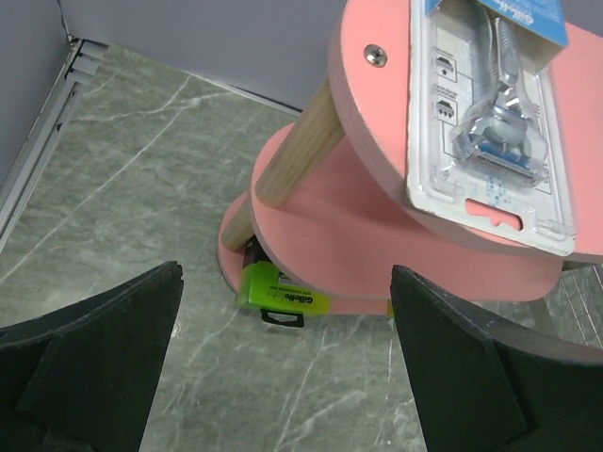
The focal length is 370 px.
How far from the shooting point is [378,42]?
0.18 metres

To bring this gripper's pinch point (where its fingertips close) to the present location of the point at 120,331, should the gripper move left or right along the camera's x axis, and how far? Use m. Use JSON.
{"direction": "left", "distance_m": 0.042}

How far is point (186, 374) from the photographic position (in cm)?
43.1

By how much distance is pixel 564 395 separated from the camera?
0.172ft

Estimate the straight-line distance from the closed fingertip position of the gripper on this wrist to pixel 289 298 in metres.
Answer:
0.28

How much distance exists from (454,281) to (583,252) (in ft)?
0.61

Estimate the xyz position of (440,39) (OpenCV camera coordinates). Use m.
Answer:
(0.076, -0.103, 0.198)

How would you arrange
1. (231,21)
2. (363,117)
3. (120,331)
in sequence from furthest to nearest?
(231,21) > (363,117) > (120,331)

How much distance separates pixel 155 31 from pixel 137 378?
0.52m

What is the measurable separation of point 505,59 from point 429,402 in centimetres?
17.2

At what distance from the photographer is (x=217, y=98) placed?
559 millimetres

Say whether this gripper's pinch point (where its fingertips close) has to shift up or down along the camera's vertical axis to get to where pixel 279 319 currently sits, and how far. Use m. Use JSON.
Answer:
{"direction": "down", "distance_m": 0.089}

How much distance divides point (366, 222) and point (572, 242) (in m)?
0.18

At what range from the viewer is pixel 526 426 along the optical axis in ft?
0.21

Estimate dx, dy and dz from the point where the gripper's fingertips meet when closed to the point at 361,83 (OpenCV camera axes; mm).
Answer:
(34, -85, 21)

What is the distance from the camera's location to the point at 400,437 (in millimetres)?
506

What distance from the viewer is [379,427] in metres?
0.50

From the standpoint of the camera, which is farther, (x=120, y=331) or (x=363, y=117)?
(x=363, y=117)

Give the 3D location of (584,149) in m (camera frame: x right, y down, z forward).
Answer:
(0.174, -0.048, 0.223)

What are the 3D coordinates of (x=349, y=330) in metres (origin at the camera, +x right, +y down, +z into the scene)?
(0.070, 0.145, 0.525)

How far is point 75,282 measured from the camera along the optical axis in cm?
41.7

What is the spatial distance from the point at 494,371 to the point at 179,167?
1.617ft

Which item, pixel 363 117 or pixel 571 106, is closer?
pixel 363 117

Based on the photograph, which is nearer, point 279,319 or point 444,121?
point 444,121

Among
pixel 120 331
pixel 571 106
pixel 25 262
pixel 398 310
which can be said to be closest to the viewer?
pixel 120 331

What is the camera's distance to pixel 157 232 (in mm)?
468

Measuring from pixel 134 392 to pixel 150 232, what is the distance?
38.7 centimetres
